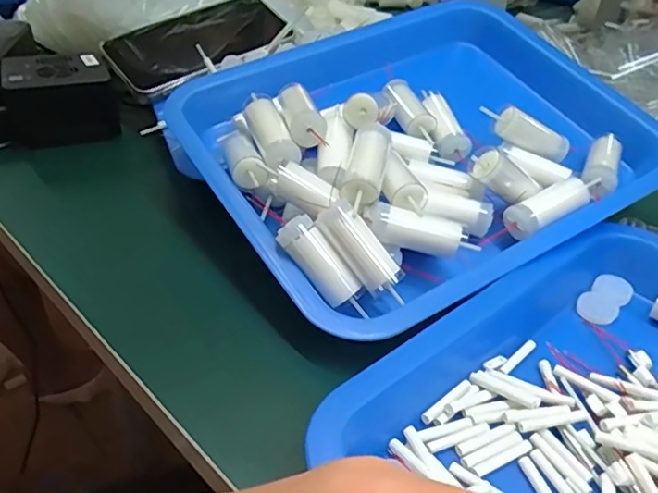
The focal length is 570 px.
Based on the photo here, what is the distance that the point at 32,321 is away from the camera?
90.8 centimetres

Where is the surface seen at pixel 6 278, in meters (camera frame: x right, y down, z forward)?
(-0.460, 0.046, 0.802)

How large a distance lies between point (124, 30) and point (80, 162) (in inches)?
5.69

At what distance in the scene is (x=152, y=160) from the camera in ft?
1.39

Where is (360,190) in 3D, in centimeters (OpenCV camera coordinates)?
(1.6, -2.9, 29.6)

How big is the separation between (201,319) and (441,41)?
327mm

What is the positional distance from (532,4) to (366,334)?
3.042 feet

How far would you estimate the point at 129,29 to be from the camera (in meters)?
0.51

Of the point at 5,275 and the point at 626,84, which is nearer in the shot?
the point at 626,84

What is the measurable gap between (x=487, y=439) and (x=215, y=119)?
27.2 cm

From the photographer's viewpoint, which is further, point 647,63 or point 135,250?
point 647,63

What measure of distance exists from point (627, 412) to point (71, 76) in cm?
42.8

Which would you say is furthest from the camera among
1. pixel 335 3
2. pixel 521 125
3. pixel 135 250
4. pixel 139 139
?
pixel 335 3

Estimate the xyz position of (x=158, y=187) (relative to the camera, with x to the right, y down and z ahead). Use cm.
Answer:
(-12.9, -4.5, 42.9)

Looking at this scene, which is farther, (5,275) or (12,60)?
(5,275)

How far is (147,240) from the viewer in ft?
1.52

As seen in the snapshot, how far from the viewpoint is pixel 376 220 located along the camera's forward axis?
11.66 inches

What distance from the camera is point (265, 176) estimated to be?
1.074 ft

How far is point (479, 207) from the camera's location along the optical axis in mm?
331

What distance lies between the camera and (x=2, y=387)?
1.08 m

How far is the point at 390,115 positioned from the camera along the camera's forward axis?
14.61 inches

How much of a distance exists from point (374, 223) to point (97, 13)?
1.339 feet

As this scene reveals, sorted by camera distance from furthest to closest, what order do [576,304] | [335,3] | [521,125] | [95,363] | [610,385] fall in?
[95,363] → [335,3] → [521,125] → [576,304] → [610,385]
